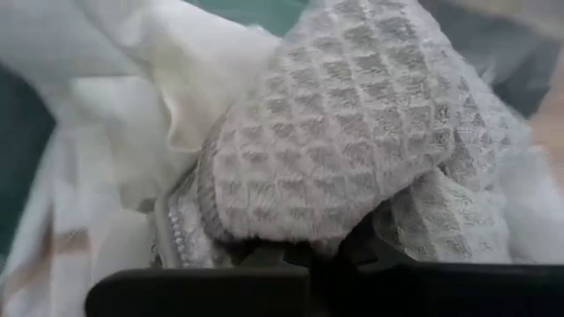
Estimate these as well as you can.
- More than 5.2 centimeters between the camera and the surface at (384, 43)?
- yep
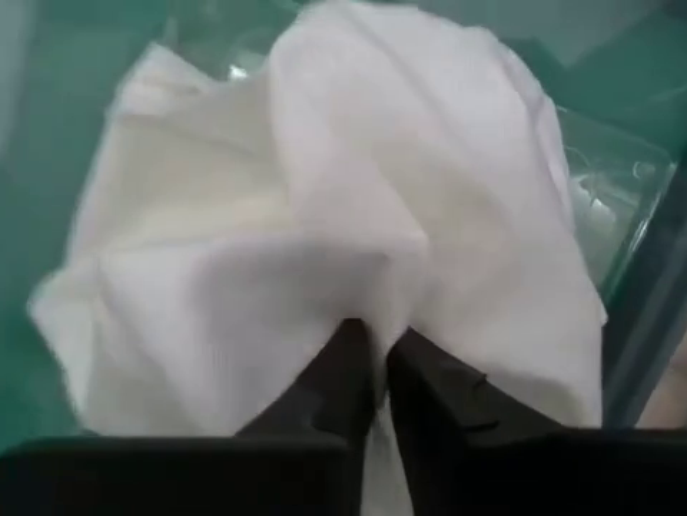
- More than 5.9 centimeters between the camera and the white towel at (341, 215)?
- yep
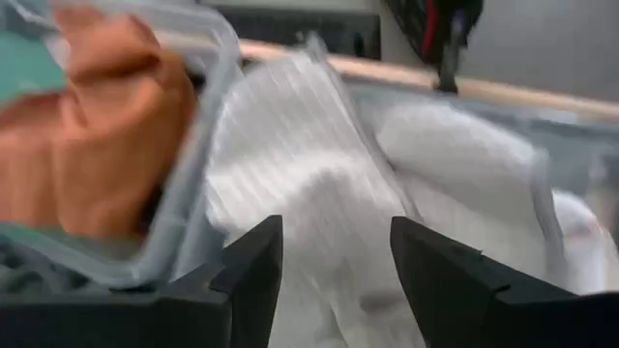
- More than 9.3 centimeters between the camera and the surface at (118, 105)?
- yep
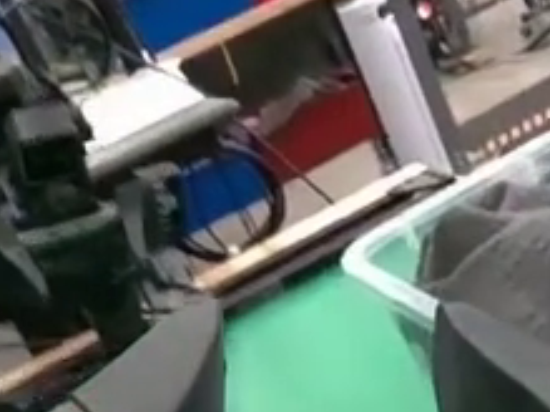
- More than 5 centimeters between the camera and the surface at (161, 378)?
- yep
